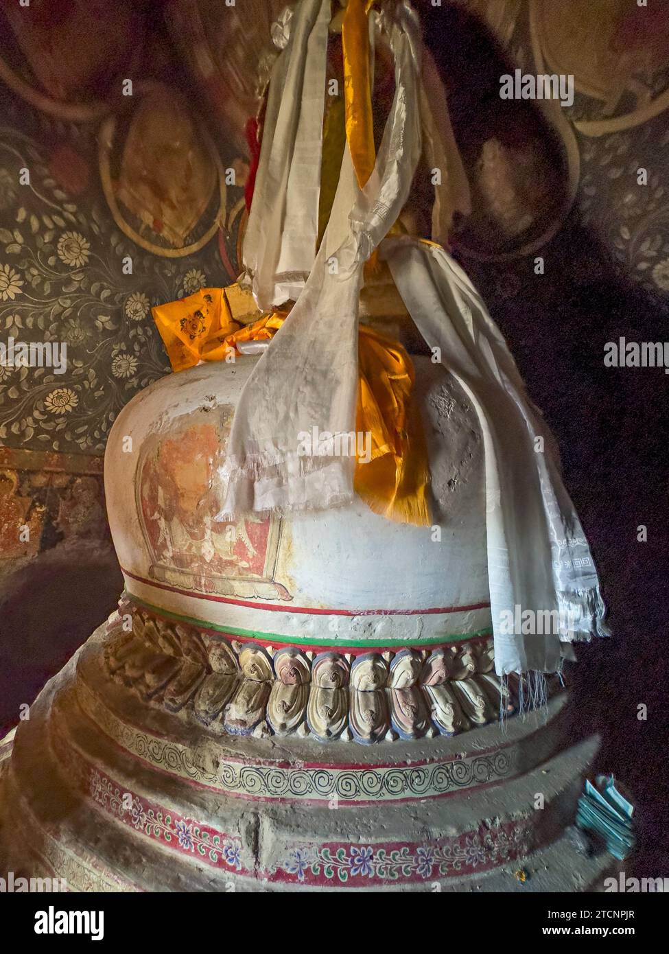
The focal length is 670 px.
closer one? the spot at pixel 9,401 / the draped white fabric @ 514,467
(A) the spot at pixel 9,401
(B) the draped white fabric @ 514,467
B

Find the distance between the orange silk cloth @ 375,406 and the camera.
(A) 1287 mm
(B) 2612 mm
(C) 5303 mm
A

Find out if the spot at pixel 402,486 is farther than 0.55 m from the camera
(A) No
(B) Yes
B

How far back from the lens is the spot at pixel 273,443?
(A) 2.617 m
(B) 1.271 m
B

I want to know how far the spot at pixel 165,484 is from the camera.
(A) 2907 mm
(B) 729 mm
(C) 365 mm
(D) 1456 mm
D

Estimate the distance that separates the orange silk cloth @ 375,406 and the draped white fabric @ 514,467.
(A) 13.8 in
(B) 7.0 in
A

